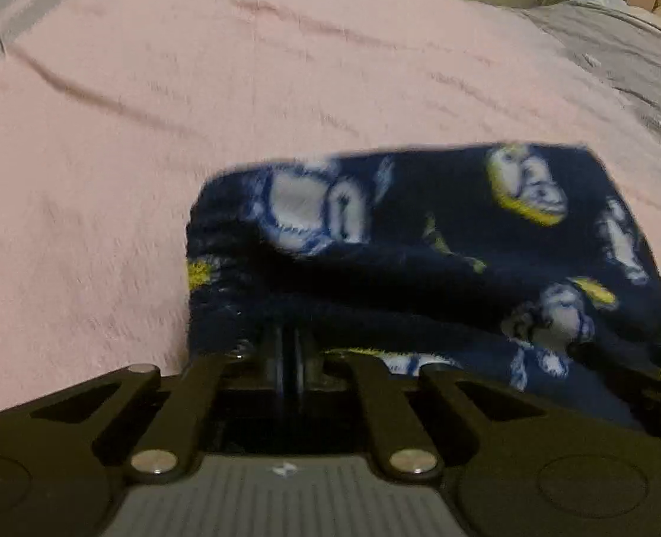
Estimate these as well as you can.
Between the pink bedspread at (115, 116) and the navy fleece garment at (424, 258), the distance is 13.1 inches.
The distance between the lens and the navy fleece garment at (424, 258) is 6.5 inches.
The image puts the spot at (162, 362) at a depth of 7.9 inches.
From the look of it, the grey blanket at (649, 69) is 30.8 inches from the camera.
